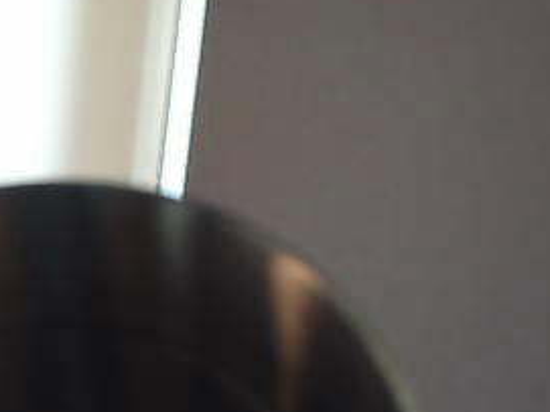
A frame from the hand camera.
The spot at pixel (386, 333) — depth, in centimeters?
roughly 47.8cm
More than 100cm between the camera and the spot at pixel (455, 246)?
nope
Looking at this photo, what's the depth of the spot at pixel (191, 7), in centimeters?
roughly 52.2cm
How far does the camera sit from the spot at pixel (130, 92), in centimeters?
roughly 49.7cm
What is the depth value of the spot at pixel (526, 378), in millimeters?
roughly 451mm
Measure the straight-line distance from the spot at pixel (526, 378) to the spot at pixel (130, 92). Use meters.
roughly 0.248m
